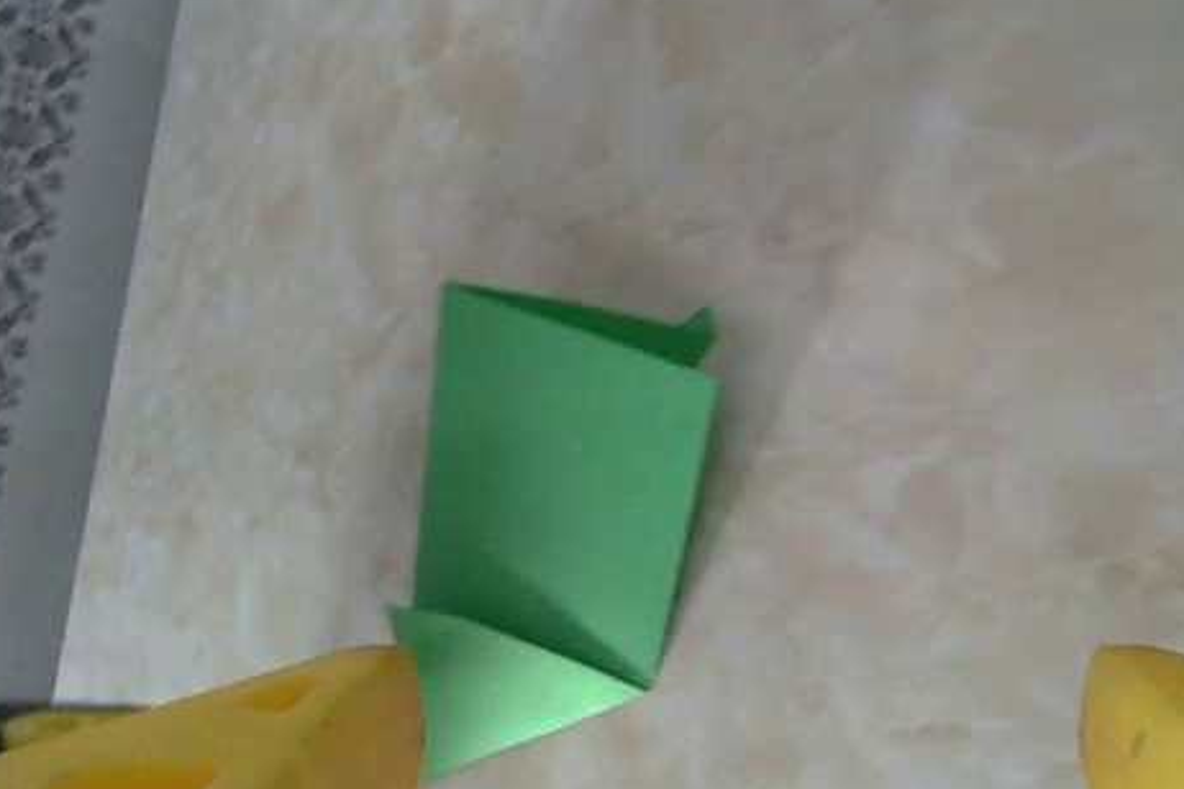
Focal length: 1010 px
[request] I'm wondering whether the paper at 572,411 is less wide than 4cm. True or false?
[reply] false
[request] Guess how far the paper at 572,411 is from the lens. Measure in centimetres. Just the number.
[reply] 29
